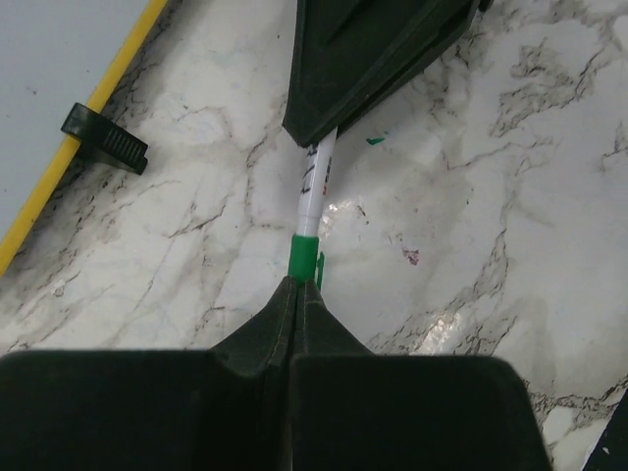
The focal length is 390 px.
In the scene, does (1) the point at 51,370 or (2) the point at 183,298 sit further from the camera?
(2) the point at 183,298

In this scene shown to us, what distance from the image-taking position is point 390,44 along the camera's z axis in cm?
12.9

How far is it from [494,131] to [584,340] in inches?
4.28

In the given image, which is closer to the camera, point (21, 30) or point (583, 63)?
point (21, 30)

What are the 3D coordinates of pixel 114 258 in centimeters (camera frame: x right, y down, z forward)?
(-8.9, 0.8, 16.8)

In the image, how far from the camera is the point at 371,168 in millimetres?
188

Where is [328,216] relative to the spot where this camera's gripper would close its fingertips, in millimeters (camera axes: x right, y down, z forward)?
(12, -30, 31)

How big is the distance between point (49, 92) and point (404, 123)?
0.157 metres

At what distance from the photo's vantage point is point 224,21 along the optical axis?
0.207m

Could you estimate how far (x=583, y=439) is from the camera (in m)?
0.160

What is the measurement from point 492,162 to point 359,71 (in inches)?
3.82

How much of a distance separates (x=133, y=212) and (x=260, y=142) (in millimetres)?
67

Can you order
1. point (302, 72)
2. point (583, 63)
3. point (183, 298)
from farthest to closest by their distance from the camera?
point (583, 63) > point (183, 298) > point (302, 72)

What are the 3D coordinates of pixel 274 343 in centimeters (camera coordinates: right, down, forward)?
(-0.9, 2.3, 8.4)

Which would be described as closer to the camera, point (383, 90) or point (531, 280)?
point (383, 90)

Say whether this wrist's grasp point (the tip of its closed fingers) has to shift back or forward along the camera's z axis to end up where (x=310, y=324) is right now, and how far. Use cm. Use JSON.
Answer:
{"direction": "back", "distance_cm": 5.4}

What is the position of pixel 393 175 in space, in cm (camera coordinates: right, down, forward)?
(3.8, -3.2, 18.8)

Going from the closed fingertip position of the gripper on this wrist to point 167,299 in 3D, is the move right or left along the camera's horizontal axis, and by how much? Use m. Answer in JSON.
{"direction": "left", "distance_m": 0.058}

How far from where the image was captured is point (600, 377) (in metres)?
0.167

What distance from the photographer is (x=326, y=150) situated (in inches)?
5.84

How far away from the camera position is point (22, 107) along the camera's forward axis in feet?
0.473

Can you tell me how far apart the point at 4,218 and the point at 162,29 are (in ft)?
0.411

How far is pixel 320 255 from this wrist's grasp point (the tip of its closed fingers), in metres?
0.028

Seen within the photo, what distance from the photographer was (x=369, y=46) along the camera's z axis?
13.2cm

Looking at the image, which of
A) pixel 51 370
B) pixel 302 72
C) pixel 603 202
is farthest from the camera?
pixel 603 202

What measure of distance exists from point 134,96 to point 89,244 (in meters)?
0.078

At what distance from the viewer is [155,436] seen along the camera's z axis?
29 millimetres
